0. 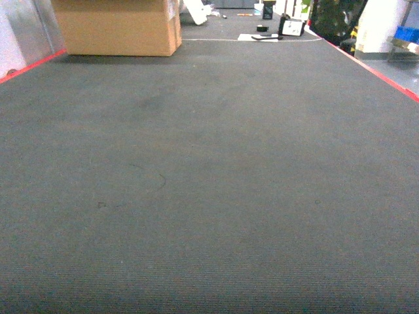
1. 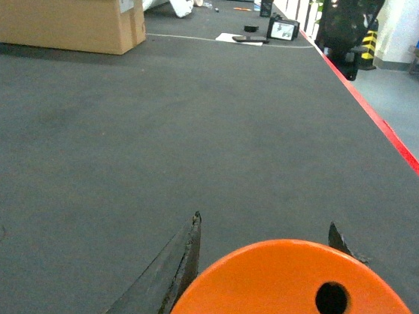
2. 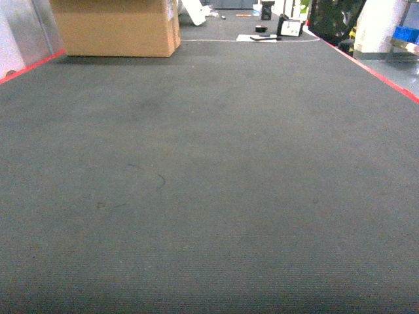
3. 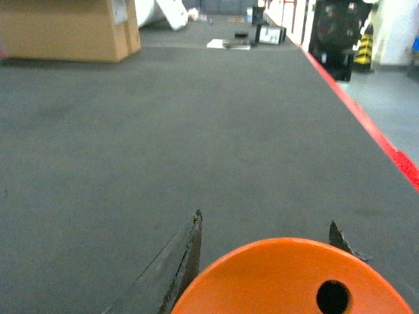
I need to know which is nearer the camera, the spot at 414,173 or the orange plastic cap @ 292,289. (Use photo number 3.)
orange plastic cap @ 292,289
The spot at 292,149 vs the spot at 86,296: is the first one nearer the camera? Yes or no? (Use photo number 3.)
No
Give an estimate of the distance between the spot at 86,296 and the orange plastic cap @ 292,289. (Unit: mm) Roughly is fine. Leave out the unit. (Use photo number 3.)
334
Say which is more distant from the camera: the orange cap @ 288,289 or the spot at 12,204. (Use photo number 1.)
spot at 12,204
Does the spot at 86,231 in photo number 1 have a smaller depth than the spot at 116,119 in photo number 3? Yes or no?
Yes
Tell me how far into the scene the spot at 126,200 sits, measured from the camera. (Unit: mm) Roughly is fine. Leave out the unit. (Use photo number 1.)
471
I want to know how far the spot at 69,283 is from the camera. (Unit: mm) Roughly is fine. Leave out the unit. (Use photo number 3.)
347
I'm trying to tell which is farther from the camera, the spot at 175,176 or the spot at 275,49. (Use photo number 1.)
spot at 275,49
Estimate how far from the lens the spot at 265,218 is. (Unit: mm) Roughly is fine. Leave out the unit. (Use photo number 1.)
451
